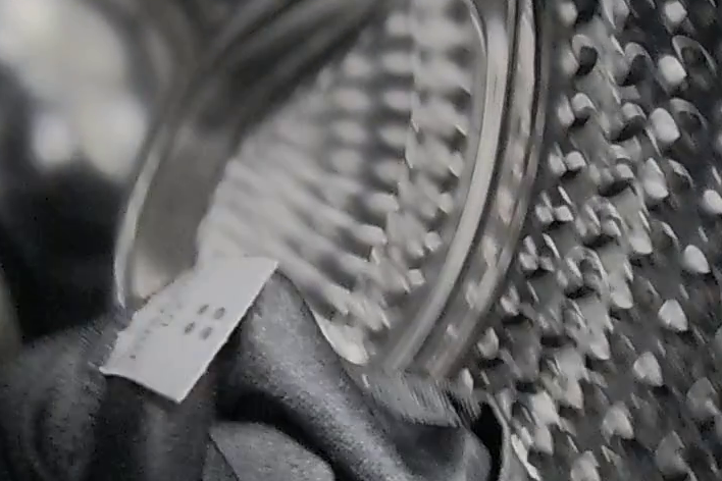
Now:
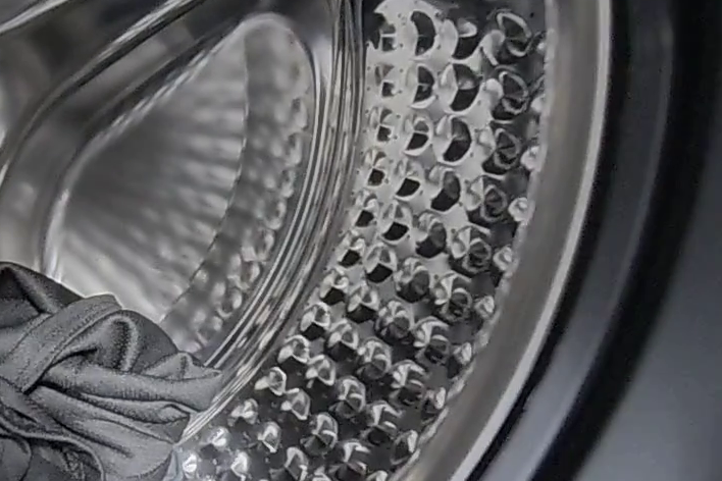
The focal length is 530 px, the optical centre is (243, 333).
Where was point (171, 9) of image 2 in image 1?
out of view
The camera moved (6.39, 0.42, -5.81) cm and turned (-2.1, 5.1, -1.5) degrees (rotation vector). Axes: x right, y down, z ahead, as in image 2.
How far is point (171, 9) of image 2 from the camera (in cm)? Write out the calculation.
Same point in image 1: out of view, so can't triangulate
Depth ≈ 24.7 cm
